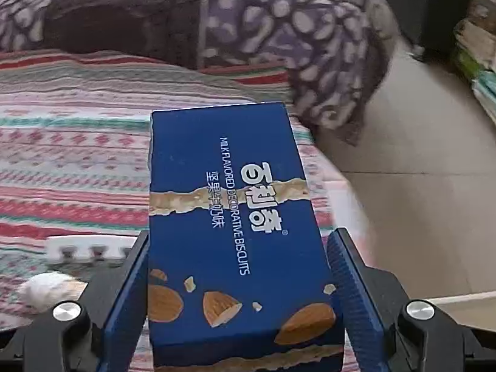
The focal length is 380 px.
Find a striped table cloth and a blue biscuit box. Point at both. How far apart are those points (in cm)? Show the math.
Striped table cloth: at (21, 158), depth ≈ 36.9 cm
Blue biscuit box: at (237, 249), depth ≈ 10.9 cm
Gap in the image plane ≈ 24.9 cm
Depth gap = 36.9 - 10.9 = 26.0 cm
Straight-line distance = √(gap in the image plane² + depth gap²) = √(24.9² + 26.0²) = 36.0 cm
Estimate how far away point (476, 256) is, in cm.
62.3
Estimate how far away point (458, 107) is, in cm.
102.6
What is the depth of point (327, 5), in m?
0.562
